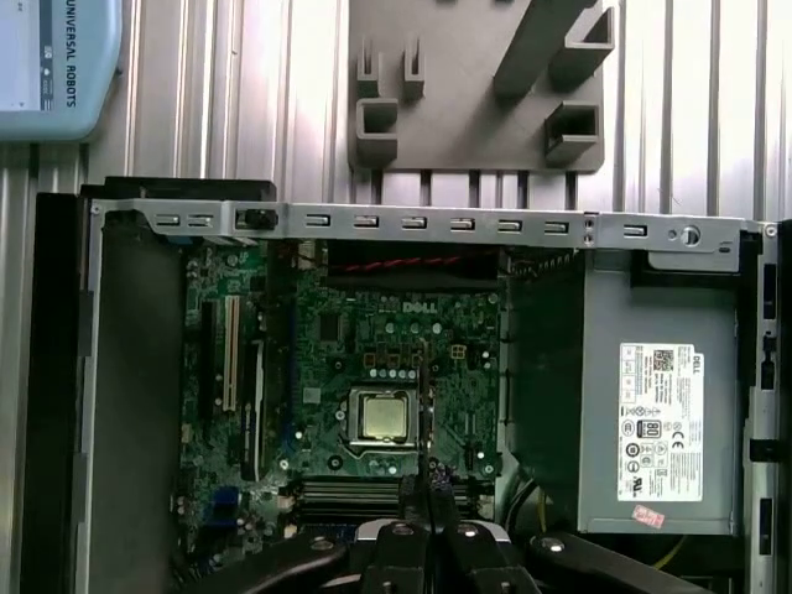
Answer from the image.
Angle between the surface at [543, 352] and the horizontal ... 89 deg
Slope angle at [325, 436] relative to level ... 1 deg
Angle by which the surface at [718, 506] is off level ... 2 deg
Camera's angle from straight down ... 3 deg
